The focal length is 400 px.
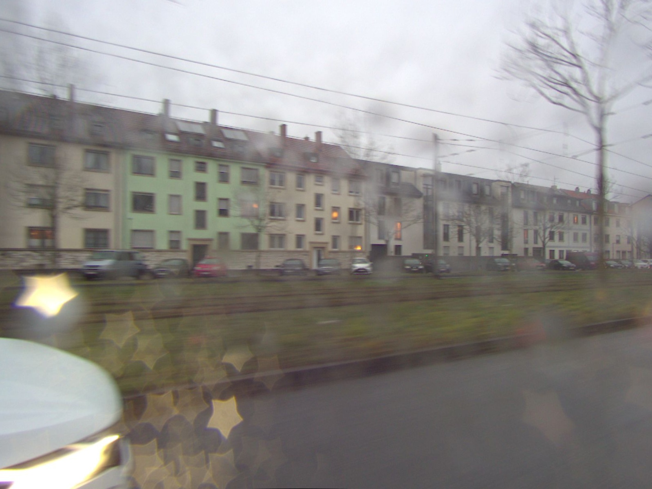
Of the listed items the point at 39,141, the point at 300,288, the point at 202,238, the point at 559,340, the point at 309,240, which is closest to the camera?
the point at 559,340

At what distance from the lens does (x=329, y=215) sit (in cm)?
4488

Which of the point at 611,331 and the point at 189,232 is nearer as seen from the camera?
the point at 611,331

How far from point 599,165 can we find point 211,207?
31662 mm

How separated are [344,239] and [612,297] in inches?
1361

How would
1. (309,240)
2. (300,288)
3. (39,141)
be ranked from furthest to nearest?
(309,240) > (39,141) > (300,288)

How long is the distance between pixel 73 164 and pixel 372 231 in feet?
103

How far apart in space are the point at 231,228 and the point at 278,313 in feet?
103

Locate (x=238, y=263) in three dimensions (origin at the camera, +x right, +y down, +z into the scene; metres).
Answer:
(-8.64, 1.80, 38.81)

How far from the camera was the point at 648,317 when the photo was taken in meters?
9.36

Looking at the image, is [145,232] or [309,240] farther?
[309,240]

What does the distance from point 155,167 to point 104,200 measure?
16.6 ft

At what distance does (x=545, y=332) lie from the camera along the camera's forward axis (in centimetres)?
730

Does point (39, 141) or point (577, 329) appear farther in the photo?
point (39, 141)

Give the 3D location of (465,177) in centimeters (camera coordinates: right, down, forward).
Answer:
(2012, -931, 5939)

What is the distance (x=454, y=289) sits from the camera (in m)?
14.4

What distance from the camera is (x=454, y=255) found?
184 feet

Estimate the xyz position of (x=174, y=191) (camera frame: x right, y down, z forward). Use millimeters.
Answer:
(-13753, -4569, 35530)

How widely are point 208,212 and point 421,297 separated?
96.4 ft

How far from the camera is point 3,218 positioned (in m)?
28.6

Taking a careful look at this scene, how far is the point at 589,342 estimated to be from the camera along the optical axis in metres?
6.94

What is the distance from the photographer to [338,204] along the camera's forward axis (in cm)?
4547

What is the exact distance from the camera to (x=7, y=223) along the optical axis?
94.1 feet
